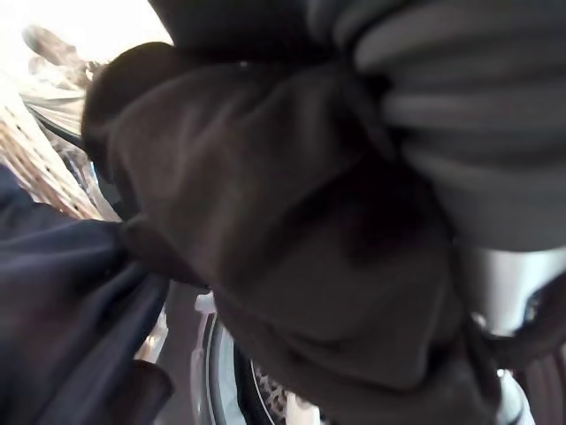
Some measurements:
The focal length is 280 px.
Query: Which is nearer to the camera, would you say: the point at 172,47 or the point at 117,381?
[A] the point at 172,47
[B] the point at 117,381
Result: [A]
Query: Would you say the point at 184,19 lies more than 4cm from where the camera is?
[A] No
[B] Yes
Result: [B]
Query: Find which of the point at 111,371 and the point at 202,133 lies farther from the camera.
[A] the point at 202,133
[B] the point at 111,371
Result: [B]
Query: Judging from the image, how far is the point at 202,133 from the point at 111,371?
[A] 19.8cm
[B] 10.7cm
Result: [B]
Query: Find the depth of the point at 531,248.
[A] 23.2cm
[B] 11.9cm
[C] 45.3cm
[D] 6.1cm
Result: [D]
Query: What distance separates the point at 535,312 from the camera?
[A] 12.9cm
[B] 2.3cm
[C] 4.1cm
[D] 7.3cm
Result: [D]
